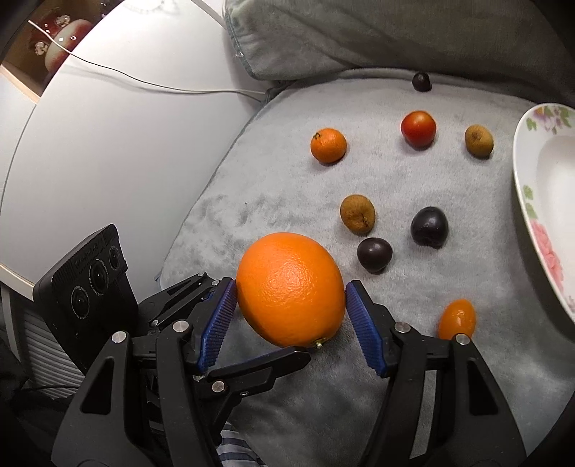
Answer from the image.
From the image, the width of the mandarin is estimated at 3.6 cm.
The mandarin sits 20.2 cm from the camera.
The mandarin near (328, 144) and the red tomato near (418, 128) are 8.8 cm apart.
The estimated depth of the red tomato from the camera is 14.7 cm.
